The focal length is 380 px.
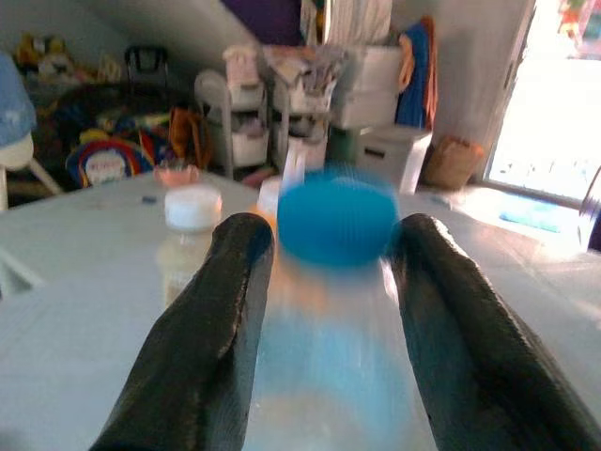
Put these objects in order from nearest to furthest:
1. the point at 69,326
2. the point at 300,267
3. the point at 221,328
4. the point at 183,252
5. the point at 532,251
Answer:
the point at 221,328
the point at 300,267
the point at 183,252
the point at 69,326
the point at 532,251

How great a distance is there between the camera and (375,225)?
0.099 m

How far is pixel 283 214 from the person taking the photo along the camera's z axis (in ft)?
0.342

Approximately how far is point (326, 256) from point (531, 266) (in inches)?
20.50

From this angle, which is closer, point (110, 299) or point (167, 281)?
point (167, 281)

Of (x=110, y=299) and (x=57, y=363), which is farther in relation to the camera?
(x=110, y=299)

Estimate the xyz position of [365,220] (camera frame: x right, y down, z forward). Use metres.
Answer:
(0.017, 0.000, 0.099)

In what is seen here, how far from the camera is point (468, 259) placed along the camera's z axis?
0.253 ft

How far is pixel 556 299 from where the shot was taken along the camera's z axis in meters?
0.448

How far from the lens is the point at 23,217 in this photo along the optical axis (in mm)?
1044

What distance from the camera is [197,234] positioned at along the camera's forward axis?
0.271m

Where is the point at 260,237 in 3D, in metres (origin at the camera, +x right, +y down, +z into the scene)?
(-0.009, 0.004, 0.092)

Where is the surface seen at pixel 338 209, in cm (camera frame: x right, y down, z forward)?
(1.0, -0.3, 10.0)

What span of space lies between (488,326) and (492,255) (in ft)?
1.765

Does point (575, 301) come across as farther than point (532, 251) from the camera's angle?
No

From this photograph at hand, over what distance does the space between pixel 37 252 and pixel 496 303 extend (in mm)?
1071

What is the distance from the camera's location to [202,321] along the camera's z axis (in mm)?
60

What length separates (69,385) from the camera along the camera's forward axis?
0.966 ft

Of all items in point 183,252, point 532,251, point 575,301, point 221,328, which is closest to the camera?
point 221,328

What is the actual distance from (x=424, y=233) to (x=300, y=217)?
3.2 centimetres

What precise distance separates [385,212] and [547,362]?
5.0cm

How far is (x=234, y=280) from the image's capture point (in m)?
0.069

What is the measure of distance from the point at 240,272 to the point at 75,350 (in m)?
0.328
